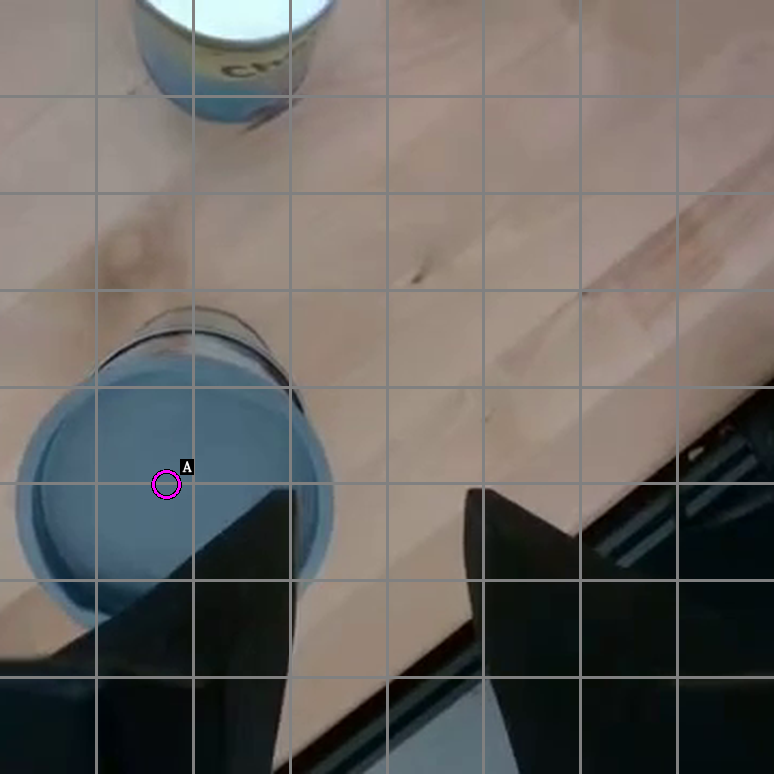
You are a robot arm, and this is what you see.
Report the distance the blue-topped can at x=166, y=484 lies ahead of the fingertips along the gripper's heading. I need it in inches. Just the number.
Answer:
1.6
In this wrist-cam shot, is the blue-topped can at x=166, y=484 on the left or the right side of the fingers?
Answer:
left
